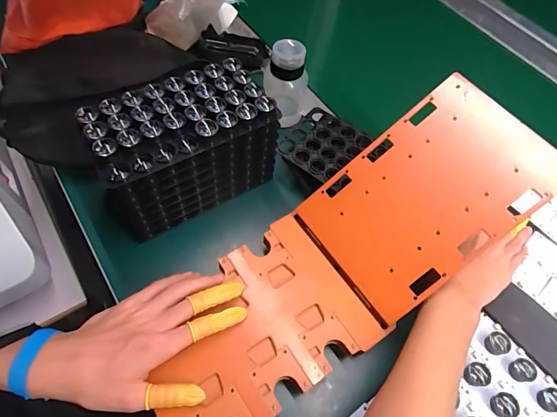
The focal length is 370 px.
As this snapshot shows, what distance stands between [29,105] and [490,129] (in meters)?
0.566

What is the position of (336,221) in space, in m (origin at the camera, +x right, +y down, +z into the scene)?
(0.064, 0.014, 0.411)

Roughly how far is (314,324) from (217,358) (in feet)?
0.337

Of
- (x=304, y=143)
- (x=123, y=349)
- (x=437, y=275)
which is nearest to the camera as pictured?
(x=123, y=349)

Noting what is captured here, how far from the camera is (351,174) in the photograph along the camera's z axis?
41.6 centimetres

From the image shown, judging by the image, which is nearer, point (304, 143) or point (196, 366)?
point (196, 366)

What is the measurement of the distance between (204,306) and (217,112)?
19.6 cm

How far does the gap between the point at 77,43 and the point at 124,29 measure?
0.070m

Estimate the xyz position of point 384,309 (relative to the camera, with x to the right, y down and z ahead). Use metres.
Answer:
(0.108, 0.102, 0.374)

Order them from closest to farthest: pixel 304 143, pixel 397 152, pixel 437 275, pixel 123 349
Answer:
pixel 123 349
pixel 437 275
pixel 397 152
pixel 304 143

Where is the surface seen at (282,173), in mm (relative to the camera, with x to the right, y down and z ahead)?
(5, -48, 514)

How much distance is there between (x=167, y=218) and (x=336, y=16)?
76.1 cm

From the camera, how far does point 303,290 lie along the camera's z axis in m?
0.400

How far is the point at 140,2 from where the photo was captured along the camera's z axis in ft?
2.183

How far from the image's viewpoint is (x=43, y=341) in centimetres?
32.9

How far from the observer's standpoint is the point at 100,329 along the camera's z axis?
33.3 cm

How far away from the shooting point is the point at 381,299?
37.7 cm

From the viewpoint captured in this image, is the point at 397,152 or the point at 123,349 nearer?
the point at 123,349

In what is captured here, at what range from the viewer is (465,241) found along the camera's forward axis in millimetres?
367

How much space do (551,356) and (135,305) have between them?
17.24 inches

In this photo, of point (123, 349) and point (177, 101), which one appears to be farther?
point (177, 101)

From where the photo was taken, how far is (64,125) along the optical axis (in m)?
0.503

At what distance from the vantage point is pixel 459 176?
15.04 inches
